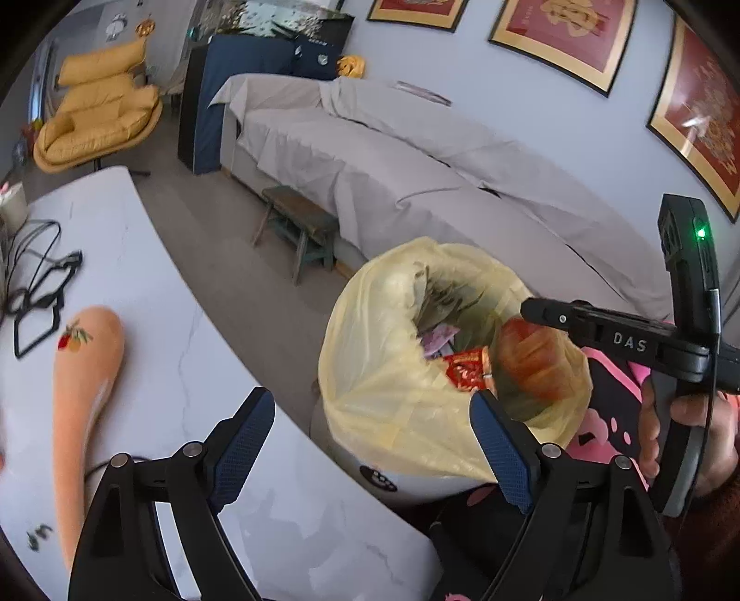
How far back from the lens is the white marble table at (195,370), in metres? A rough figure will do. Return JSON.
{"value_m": 0.25}
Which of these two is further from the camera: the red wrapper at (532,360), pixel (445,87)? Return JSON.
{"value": "pixel (445,87)"}
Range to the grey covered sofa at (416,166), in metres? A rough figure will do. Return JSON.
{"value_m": 0.95}
